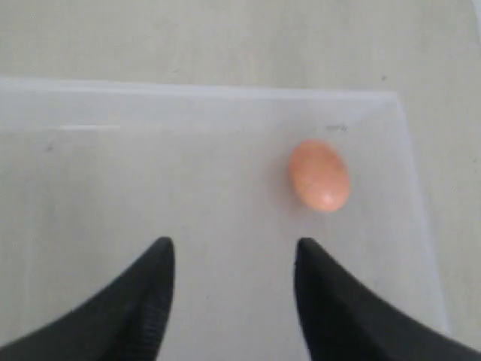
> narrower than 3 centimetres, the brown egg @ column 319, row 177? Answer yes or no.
no
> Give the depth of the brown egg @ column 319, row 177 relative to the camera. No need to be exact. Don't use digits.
twenty-eight centimetres
